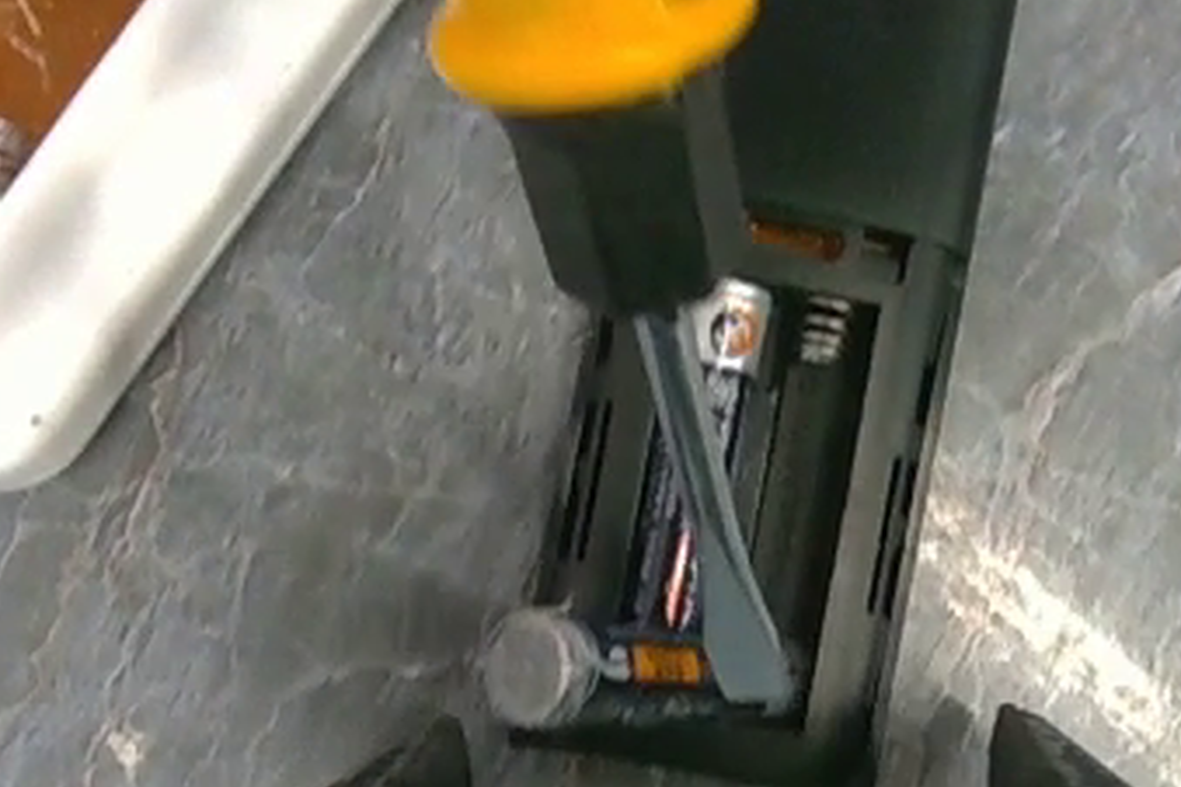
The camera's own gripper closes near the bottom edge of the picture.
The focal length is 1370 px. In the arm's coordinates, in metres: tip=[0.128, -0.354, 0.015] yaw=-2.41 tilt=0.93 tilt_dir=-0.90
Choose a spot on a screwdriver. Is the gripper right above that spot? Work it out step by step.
Screwdriver: pixel (590, 22)
Spot straight below the gripper: (724, 760)
Gap right in the image ≈ -0.012 m
Gap up in the image ≈ 0.045 m
Image right, in the arm's axes = (cos(yaw), sin(yaw)) = (cos(-2.41), sin(-2.41)) = (-0.744, -0.668)
Image up, in the arm's axes = (-sin(yaw), cos(yaw)) = (0.668, -0.744)
Move = gap right * image right + gap up * image up = -0.012 * (-0.744, -0.668) + 0.045 * (0.668, -0.744) = (0.039, -0.025) m
New position = tip + move = (0.128, -0.354) + (0.039, -0.025) = (0.167, -0.379) m
Distance to move = sqrt(0.039^2 + (-0.025)^2) = 0.046 m
Lined up (within 0.02 m)? 0.046 >= 0.02, so no
